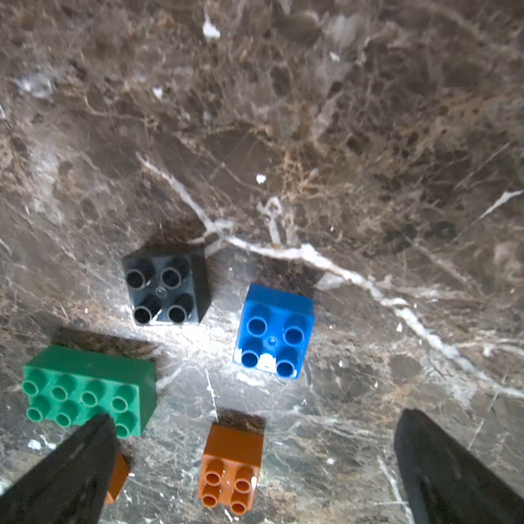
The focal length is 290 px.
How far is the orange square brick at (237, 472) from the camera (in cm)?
16.0
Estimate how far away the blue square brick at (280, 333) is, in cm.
13.1
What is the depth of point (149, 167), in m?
0.14
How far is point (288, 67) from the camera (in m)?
0.12
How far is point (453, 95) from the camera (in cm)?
11.5
